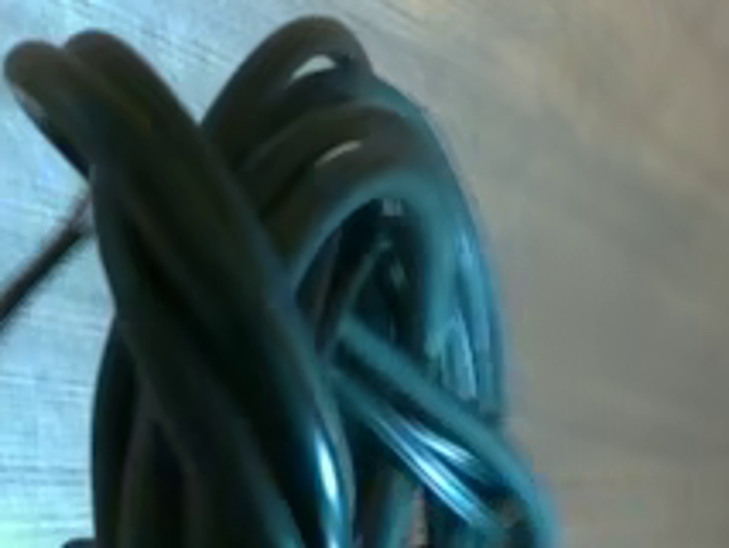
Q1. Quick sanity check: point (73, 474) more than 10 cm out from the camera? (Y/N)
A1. Y

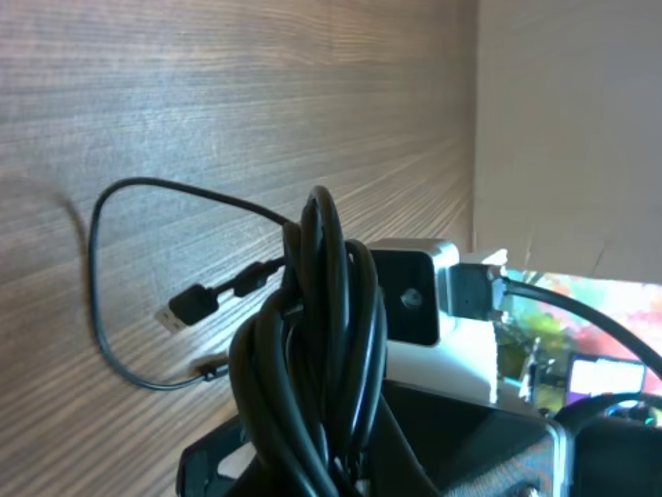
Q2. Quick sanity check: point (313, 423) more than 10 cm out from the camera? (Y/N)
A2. N

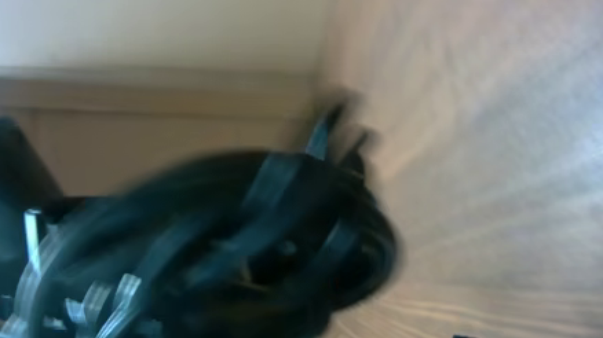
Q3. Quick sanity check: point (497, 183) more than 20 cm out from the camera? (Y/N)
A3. Y

